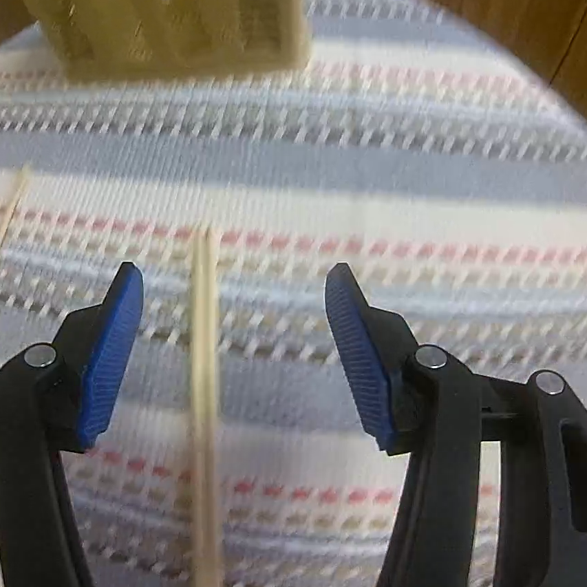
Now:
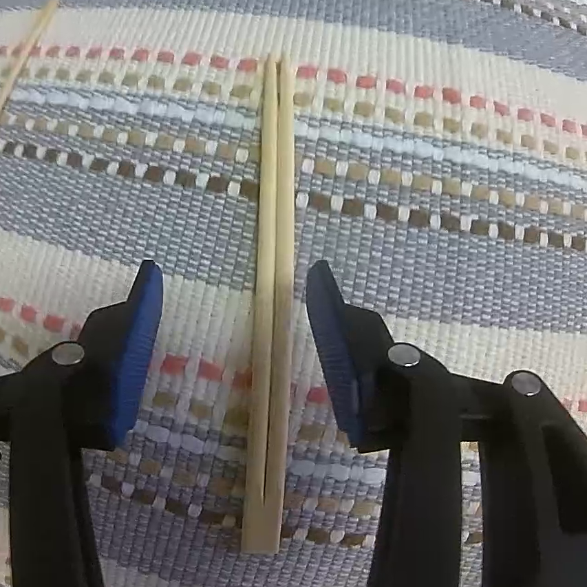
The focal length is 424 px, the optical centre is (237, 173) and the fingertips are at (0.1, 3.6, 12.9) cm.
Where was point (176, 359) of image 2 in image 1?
[137, 462]
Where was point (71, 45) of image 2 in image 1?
[44, 211]
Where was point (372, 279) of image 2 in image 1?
[280, 404]
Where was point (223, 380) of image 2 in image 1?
[172, 477]
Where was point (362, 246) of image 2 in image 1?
[272, 379]
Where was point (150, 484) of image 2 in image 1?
[124, 549]
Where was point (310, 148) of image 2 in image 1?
[231, 305]
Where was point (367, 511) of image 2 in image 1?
[288, 572]
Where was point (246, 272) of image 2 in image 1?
[183, 402]
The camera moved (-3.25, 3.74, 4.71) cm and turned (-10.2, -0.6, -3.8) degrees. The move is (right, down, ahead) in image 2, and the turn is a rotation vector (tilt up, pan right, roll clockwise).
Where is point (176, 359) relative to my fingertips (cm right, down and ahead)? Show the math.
Match in image 1: (137, 462)
Lens distortion: too large to triangulate
Estimated depth ≈ 14.0 cm
Right of the camera ≈ -2.2 cm
Down from the camera ≈ 6.7 cm
From the fingertips = (right, down, depth) − fingertips = (-2.2, 6.7, 14.0) − (0.1, 3.6, 12.9) = (-2.3, 3.1, 1.1) cm
Is that point where the fingertips would close? no
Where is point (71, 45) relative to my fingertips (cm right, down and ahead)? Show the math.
Match in image 1: (44, 211)
Lens distortion: too large to triangulate
Estimated depth ≈ 20.1 cm
Right of the camera ≈ -8.6 cm
Down from the camera ≈ -6.6 cm
From the fingertips = (right, down, depth) − fingertips = (-8.6, -6.6, 20.1) − (0.1, 3.6, 12.9) = (-8.7, -10.2, 7.2) cm
Is that point where the fingertips would close? no
